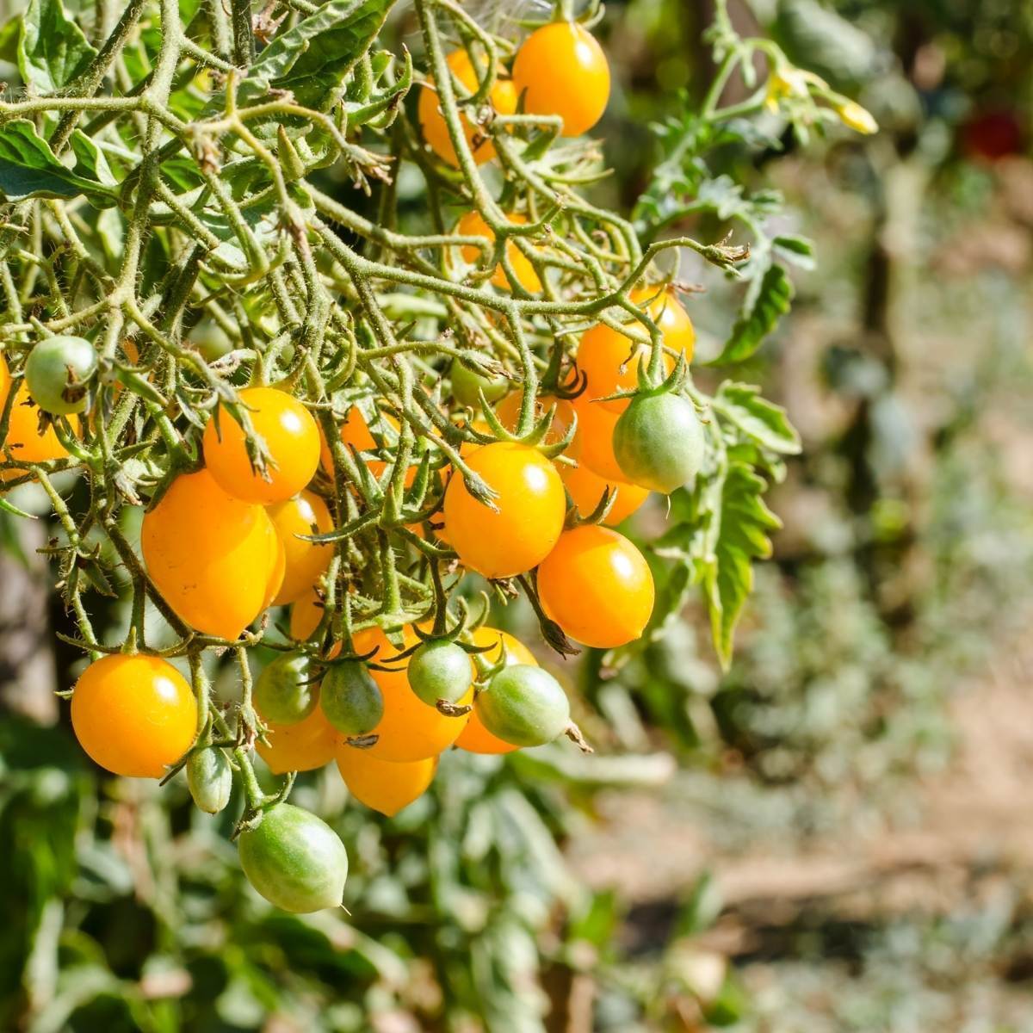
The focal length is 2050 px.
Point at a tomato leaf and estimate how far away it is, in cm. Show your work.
Pixel: (757, 317)
Endpoints: (725, 365), (785, 272)
Apparent span = sqrt((785 - 725)^2 + (365 - 272)^2) = 111 px
Real span: about 2.8 cm
Depth = focal length * real span / apparent span = 2050 * 2.8 / 111 = 51.7 cm
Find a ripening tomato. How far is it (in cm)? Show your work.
Pixel: (211, 554)
Endpoints: (176, 479), (246, 625)
Apparent span = sqrt((246 - 176)^2 + (625 - 479)^2) = 162 px
Real span: about 3.0 cm
Depth = focal length * real span / apparent span = 2050 * 3.0 / 162 = 38.0 cm
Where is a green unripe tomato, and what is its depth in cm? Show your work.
Pixel: (294, 859)
Endpoints: (258, 826), (340, 902)
Apparent span = sqrt((340 - 258)^2 + (902 - 826)^2) = 112 px
Real span: about 2.2 cm
Depth = focal length * real span / apparent span = 2050 * 2.2 / 112 = 40.3 cm
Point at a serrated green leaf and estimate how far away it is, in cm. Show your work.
Pixel: (735, 553)
Endpoints: (721, 664), (748, 466)
Apparent span = sqrt((748 - 721)^2 + (664 - 466)^2) = 200 px
Real span: about 5.0 cm
Depth = focal length * real span / apparent span = 2050 * 5.0 / 200 = 51.2 cm
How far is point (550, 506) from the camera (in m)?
0.387
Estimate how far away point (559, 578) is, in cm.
40.7
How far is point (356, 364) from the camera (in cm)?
40.3
